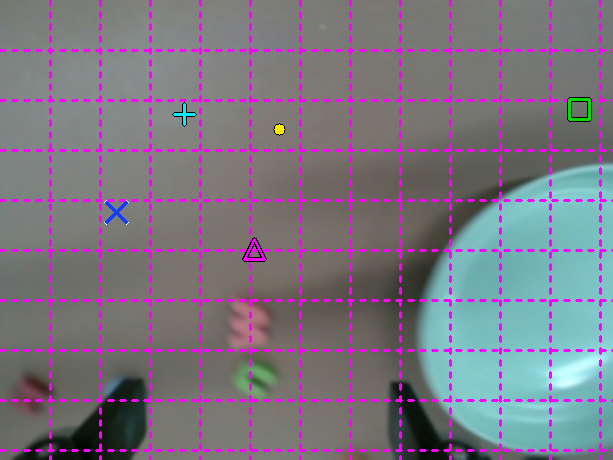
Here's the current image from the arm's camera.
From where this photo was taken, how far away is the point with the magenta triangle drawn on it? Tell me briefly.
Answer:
Somewhere near 10.8 inches.
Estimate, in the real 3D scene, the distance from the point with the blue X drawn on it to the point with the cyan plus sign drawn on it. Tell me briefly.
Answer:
Best guess: 3.1 inches.
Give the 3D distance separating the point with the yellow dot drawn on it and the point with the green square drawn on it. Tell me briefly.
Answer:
It's about 7.1 inches.
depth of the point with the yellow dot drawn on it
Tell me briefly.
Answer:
About 10.0 inches.
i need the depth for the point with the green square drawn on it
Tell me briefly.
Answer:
10.0 inches or so.
